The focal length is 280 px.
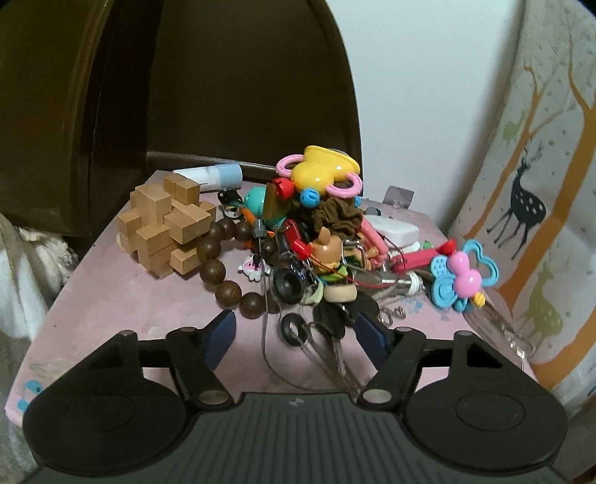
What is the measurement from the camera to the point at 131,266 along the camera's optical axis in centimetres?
21.4

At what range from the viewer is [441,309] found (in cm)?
26.3

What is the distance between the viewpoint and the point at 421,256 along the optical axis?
274mm

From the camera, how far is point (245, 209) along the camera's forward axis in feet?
0.943

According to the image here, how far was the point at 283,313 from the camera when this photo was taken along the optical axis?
8.25 inches

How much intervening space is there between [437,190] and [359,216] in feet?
1.064

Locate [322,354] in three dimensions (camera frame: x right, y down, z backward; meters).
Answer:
(0.019, 0.077, -0.191)

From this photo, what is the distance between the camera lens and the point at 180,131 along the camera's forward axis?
0.340m

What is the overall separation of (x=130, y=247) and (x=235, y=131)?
0.227 meters

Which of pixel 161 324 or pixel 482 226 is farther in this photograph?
pixel 482 226

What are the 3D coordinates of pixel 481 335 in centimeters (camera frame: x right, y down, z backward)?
(19.6, 9.3, -23.8)

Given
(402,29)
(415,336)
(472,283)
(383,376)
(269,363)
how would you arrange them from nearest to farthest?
(383,376) < (415,336) < (269,363) < (472,283) < (402,29)

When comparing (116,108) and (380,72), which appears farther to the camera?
(380,72)

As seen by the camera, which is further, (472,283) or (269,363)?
(472,283)

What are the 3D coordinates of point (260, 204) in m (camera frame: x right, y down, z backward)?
(-0.038, -0.046, -0.293)

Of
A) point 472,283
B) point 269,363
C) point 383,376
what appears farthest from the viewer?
point 472,283

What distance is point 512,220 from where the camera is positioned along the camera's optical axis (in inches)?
10.97

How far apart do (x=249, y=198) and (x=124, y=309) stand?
0.176 meters

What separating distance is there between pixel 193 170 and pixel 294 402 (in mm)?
325

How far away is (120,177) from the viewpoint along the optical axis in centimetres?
28.3

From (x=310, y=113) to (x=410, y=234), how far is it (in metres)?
0.202

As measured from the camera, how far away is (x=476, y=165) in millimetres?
428

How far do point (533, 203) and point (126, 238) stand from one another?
0.420 m
